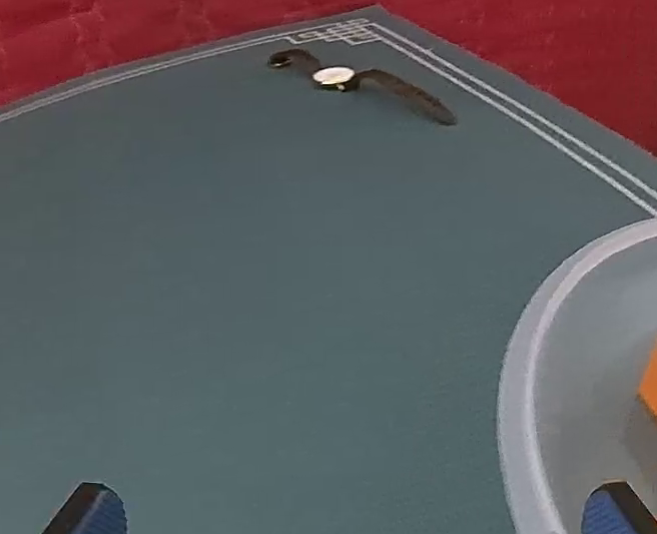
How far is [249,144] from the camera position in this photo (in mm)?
378

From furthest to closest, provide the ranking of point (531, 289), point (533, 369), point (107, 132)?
point (107, 132) > point (531, 289) > point (533, 369)

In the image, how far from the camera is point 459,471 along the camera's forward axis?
0.188 metres

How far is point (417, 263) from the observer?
0.274 meters

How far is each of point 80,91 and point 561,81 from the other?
1.864 feet

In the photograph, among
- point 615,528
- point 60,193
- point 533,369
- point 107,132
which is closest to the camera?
point 615,528

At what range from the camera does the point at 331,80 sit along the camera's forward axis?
431 millimetres

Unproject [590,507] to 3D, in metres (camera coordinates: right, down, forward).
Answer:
(0.049, 0.044, 0.101)

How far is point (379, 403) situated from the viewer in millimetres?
214

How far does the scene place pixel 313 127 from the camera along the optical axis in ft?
1.272

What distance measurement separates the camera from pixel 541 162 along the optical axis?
335 millimetres

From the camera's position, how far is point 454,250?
11.00 inches

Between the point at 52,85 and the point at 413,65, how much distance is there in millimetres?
334

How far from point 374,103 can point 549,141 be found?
121 millimetres

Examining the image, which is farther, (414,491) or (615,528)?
(414,491)

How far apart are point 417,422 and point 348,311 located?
63 mm

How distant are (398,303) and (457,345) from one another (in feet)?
0.110

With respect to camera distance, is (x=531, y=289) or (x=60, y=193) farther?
(x=60, y=193)

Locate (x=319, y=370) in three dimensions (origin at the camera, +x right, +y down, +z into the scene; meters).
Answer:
(-0.003, 0.039, 0.229)

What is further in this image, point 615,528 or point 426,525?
point 426,525

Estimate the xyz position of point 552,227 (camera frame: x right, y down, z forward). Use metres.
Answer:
(0.109, -0.020, 0.288)

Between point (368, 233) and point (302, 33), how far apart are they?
0.329m

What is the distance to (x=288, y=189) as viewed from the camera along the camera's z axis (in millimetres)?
332
